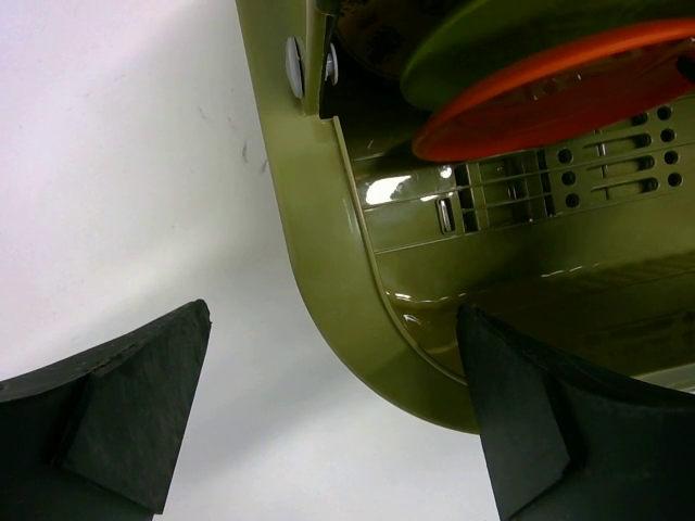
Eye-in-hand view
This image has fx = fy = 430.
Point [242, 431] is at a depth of 31 cm.
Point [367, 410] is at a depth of 31 cm.
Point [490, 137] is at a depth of 24 cm.
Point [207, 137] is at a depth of 29 cm.
